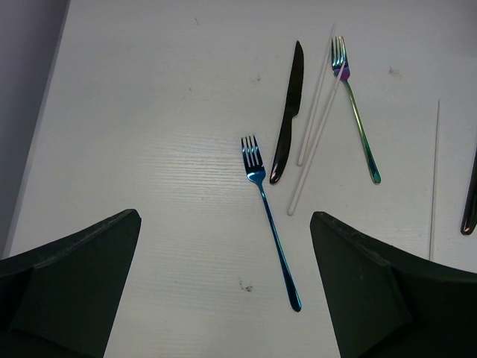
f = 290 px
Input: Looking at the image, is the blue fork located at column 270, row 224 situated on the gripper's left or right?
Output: I'm going with right.
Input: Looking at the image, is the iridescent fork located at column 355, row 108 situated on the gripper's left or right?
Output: I'm going with right.
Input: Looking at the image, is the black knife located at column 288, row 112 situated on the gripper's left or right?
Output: I'm going with right.
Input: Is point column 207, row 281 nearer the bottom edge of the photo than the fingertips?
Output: Yes.
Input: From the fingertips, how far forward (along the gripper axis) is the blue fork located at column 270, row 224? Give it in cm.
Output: Something like 10.5 cm.
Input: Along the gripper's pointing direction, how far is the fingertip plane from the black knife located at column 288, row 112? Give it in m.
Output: Still 0.237 m.
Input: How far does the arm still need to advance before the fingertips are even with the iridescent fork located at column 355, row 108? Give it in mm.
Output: Looks like 245 mm.
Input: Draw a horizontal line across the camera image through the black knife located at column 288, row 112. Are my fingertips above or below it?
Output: The fingertips appear below the black knife located at column 288, row 112 in the camera image.
